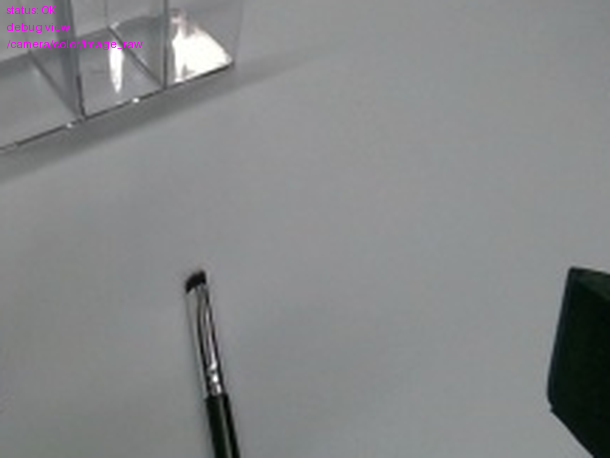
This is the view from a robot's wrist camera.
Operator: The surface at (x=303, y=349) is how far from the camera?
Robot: Maybe 8.2in.
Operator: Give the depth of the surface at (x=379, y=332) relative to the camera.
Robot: Estimated at 8.6in.
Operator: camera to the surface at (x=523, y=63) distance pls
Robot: I'd estimate 13.4in.
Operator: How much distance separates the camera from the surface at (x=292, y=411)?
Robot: About 7.6in from the camera.
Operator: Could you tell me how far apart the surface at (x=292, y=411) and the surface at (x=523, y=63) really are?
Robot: I'd say 9.2in.
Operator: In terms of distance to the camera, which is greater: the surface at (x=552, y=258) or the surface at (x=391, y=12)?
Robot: The farther one is the surface at (x=391, y=12).
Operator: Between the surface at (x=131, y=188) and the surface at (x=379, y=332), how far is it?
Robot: Straight line: 4.3in.
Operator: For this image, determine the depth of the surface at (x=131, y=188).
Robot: 9.4in from the camera.
